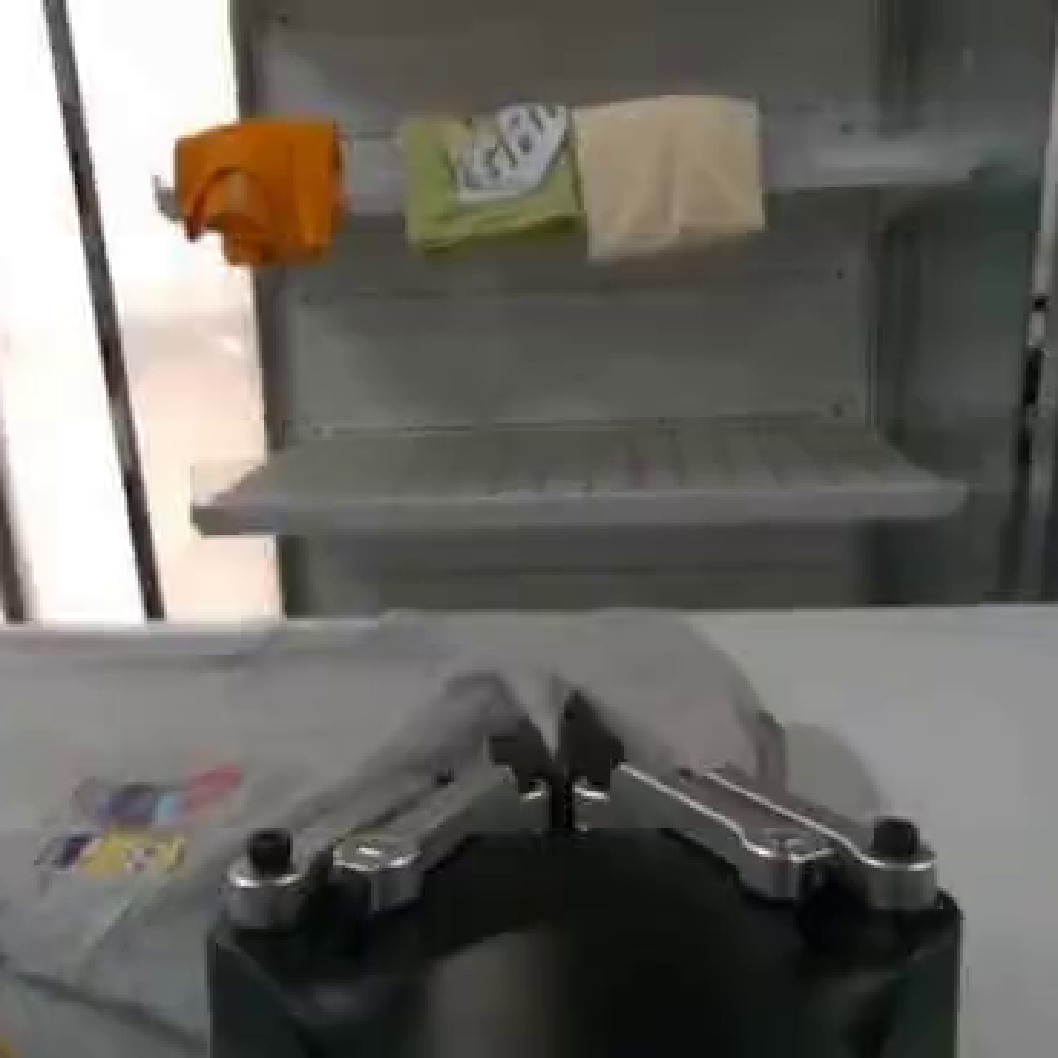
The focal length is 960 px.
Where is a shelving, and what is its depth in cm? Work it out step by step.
Location: (757, 472)
Edge pixels: (236, 483), (920, 468)
Span in the image = √((920 - 236)² + (483 - 468)²) = 684 px
Actual span ≈ 87.4 cm
Depth = focal length × actual span / span in the image = 960 × 87.4 / 684 = 122.7 cm
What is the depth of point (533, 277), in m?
1.409
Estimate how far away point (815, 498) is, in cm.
108.0
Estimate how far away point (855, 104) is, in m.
1.332
